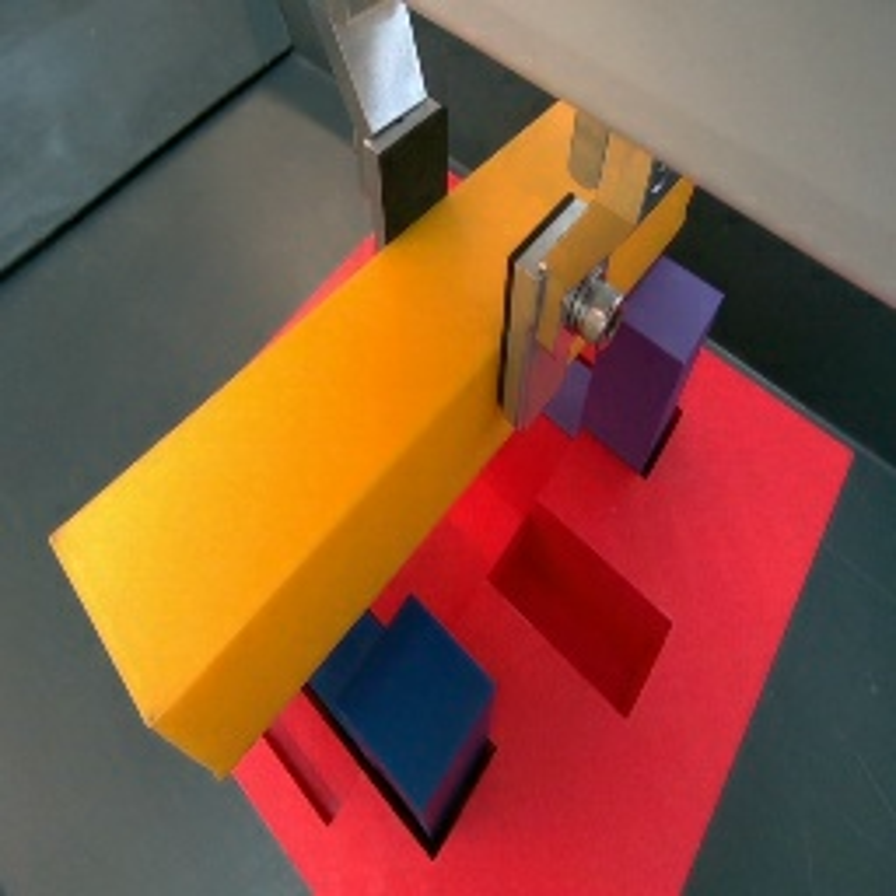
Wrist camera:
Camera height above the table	254 mm
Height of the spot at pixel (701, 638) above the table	55 mm
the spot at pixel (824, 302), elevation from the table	47 mm
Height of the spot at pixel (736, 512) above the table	55 mm
